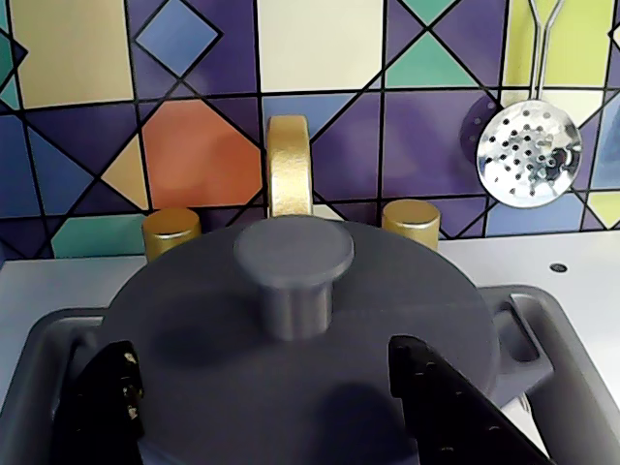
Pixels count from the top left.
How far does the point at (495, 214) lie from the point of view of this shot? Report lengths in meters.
0.328 m, roughly.

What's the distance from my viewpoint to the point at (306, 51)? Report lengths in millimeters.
Close to 275 mm.

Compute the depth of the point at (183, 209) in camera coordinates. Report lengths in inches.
11.6 in, roughly.

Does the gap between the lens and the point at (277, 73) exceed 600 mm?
Nope.

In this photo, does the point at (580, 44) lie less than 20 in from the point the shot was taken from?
Yep.

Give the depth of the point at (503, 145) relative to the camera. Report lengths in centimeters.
Depth: 29.0 cm.

